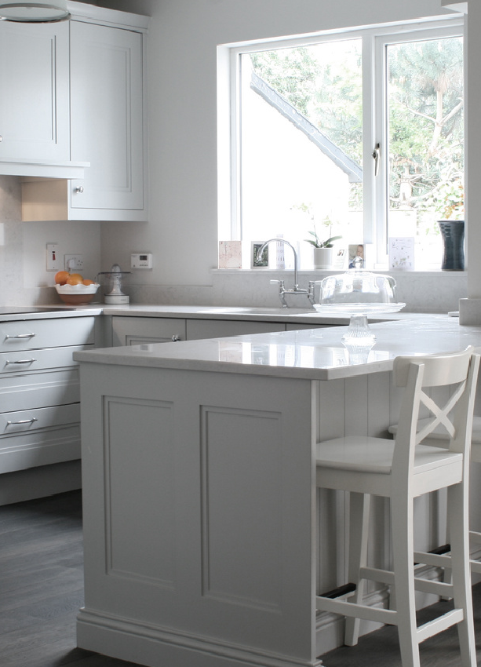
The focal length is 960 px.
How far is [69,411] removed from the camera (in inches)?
178

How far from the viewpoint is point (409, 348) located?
104 inches

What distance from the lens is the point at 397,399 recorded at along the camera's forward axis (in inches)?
113

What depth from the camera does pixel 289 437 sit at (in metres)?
2.26

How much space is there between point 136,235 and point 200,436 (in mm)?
3075

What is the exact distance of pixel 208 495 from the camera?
2402 mm

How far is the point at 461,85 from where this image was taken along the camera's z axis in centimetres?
432

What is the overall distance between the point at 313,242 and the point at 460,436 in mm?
2399

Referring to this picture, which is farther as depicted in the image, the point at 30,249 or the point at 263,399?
the point at 30,249

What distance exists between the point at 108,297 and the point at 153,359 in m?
2.79

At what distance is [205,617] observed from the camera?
7.92 ft

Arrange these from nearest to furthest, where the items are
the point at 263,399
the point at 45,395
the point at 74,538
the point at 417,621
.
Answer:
the point at 263,399
the point at 417,621
the point at 74,538
the point at 45,395

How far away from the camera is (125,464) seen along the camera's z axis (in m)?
2.55

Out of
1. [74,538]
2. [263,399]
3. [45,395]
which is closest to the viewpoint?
[263,399]

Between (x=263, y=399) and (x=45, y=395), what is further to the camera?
(x=45, y=395)

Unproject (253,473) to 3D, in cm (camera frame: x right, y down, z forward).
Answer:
(3, 34, 232)

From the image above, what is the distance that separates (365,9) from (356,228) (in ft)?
3.35

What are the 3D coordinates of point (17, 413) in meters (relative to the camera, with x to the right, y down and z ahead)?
(-0.99, 0.35, 4.28)

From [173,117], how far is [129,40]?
1.51 feet

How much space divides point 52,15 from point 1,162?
1192mm

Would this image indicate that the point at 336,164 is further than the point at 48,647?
Yes

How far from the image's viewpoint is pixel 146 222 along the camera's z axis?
5279mm

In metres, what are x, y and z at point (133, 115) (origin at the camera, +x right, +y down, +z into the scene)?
(-0.57, -1.16, 5.12)
